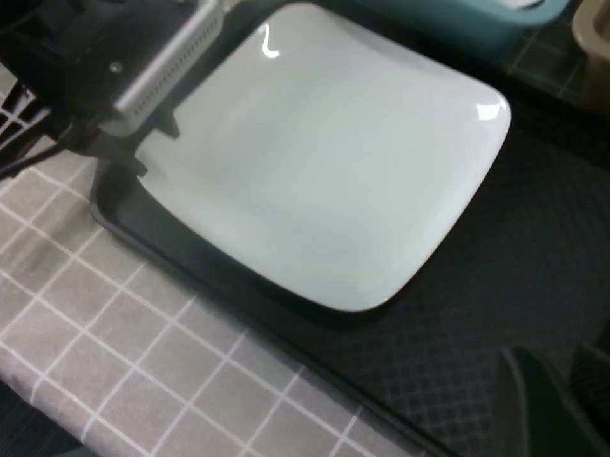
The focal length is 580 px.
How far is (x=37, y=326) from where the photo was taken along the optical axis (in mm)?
422

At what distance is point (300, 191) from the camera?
1.495ft

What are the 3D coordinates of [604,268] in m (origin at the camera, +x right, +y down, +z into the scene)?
(0.219, 0.030, 0.410)

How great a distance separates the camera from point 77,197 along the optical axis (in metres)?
0.470

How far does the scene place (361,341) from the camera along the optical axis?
39.6 centimetres

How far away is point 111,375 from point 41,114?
17.7 centimetres

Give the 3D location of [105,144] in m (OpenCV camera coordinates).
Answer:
(-0.121, -0.051, 0.364)

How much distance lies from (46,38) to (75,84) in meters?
0.025

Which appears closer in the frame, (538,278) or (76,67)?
(76,67)

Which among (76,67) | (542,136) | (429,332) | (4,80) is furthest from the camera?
(4,80)

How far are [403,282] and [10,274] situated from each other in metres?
0.289

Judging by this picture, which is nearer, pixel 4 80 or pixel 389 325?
pixel 389 325

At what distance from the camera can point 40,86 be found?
12.65 inches

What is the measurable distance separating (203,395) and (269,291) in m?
0.084

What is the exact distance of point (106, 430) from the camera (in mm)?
384

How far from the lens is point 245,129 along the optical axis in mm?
488

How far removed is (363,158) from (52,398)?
0.927 ft

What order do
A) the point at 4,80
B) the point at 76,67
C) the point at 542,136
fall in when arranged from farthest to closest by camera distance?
the point at 4,80, the point at 542,136, the point at 76,67

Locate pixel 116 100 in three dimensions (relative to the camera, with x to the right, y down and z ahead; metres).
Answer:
(-0.101, -0.069, 0.319)

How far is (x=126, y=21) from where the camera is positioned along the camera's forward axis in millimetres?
291

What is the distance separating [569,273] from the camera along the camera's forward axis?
0.410 m

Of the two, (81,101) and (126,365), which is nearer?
(81,101)

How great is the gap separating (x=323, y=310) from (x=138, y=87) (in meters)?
0.192
